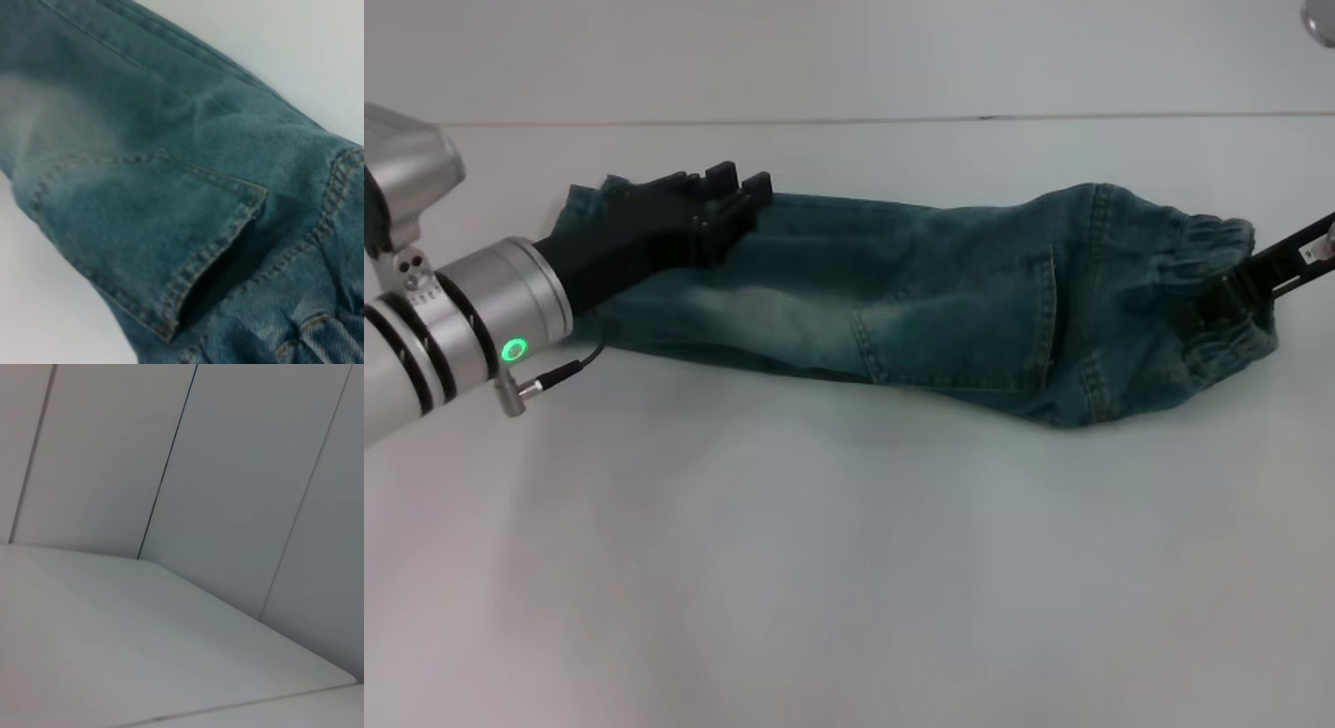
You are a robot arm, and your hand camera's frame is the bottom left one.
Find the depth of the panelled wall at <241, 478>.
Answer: Approximately 101.7 centimetres.
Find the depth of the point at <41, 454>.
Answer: Approximately 88.8 centimetres.
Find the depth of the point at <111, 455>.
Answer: Approximately 99.7 centimetres.
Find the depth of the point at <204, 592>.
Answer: Approximately 103.9 centimetres.
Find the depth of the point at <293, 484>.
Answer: Approximately 94.3 centimetres.
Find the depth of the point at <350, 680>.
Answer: Approximately 76.5 centimetres.
